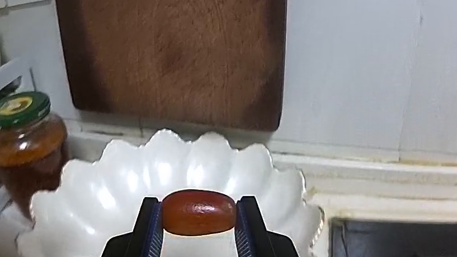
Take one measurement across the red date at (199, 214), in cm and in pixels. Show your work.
Actual size: about 1.7 cm
Opposite edges: (199, 190), (199, 236)
Size in the image = 236 - 190 = 46 px
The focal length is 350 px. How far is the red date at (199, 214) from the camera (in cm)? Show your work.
Depth = focal length * actual size / size in the image = 350 * 1.7 / 46 = 12.9 cm
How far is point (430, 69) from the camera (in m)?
0.32
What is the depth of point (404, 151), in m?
0.37
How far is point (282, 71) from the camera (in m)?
0.34
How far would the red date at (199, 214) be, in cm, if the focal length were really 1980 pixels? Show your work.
Depth = focal length * actual size / size in the image = 1980 * 1.7 / 46 = 73.2 cm
